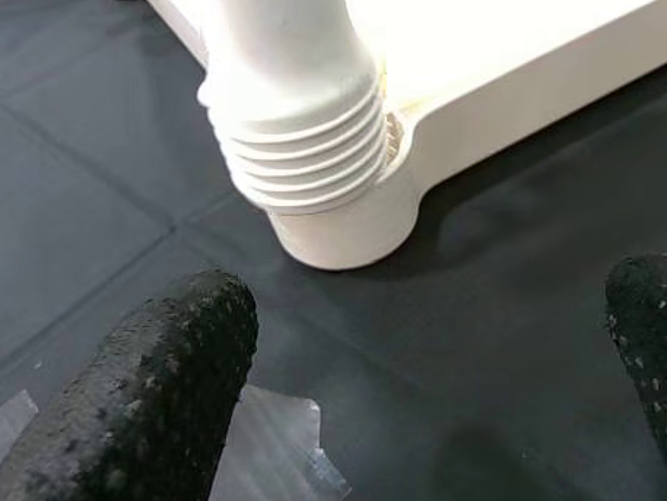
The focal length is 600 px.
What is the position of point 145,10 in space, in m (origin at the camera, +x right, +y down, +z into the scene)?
(-0.120, -0.153, 0.383)

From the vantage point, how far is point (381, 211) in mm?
189

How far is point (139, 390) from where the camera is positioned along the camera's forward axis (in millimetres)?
66

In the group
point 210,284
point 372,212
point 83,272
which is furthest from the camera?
point 83,272

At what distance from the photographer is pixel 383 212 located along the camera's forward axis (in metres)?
0.190

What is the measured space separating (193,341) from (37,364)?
151mm

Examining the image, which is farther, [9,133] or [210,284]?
[9,133]

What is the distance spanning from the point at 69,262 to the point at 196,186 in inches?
2.22

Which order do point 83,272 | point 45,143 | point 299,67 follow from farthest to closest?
point 45,143 → point 83,272 → point 299,67

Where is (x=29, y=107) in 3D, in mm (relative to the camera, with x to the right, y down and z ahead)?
(-159, -75, 322)

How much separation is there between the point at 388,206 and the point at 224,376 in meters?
0.113

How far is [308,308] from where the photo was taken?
19.8 cm

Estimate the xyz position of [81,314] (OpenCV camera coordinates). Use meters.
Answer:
(-0.088, 0.023, 0.215)

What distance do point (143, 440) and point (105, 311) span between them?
0.527ft

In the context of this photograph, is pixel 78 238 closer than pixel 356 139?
No

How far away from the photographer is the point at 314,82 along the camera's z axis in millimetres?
152

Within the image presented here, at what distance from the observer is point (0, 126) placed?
0.313 metres

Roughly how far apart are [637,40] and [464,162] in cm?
8.6

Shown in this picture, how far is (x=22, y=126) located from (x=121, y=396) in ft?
0.951

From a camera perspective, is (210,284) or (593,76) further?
(593,76)

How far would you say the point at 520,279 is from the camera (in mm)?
190

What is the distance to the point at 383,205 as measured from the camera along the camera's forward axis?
0.616 feet

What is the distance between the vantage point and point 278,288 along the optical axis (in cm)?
20.6
